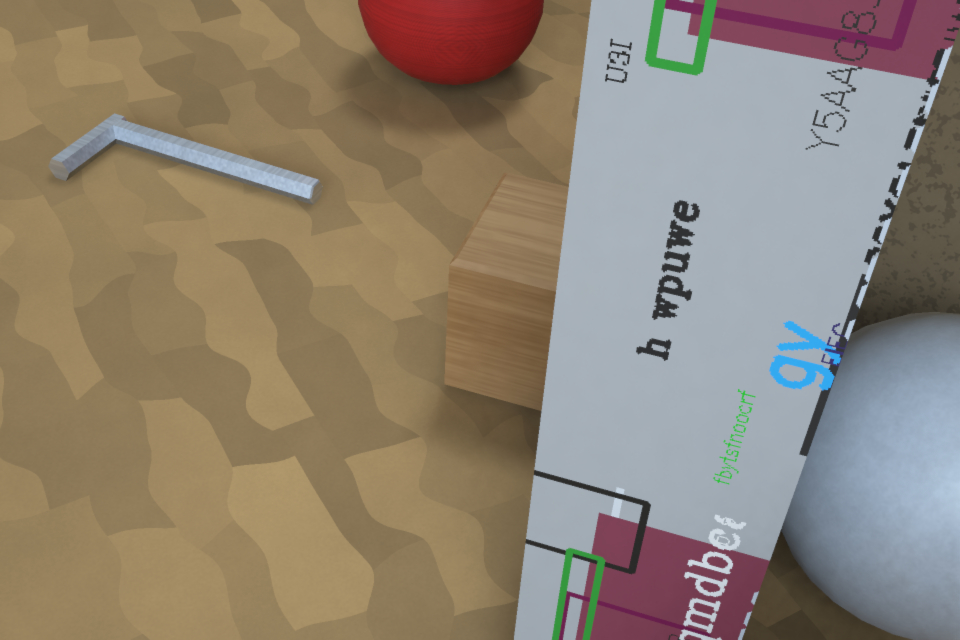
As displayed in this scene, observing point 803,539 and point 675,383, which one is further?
point 803,539

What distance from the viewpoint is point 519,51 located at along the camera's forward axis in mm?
391

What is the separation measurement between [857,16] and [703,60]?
0.66 inches

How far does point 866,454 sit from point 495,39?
218 mm

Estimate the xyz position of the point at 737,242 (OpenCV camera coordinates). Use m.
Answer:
(0.032, -0.009, 0.138)

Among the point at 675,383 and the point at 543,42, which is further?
the point at 543,42

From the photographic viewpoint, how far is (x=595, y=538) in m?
0.181

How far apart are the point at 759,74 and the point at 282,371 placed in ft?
0.628

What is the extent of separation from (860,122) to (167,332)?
219mm

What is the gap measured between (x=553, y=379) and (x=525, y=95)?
0.260 meters

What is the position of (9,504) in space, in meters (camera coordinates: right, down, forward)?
(-0.107, 0.042, 0.254)

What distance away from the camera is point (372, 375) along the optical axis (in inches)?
11.49

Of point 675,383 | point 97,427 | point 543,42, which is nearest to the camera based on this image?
point 675,383

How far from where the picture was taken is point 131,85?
1.302ft

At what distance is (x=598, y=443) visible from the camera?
167mm

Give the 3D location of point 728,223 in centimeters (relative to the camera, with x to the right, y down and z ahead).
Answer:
(3.0, -1.2, 13.6)

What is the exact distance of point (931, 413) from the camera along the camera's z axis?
0.665 ft

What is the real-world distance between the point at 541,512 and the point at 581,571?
0.56 inches

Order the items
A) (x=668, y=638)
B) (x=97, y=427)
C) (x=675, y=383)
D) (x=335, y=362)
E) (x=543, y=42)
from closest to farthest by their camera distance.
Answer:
(x=675, y=383), (x=668, y=638), (x=97, y=427), (x=335, y=362), (x=543, y=42)

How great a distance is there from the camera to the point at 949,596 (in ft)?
0.667

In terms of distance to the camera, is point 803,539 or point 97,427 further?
point 97,427

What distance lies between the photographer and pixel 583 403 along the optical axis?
0.534ft

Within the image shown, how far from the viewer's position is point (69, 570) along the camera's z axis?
24.2 centimetres
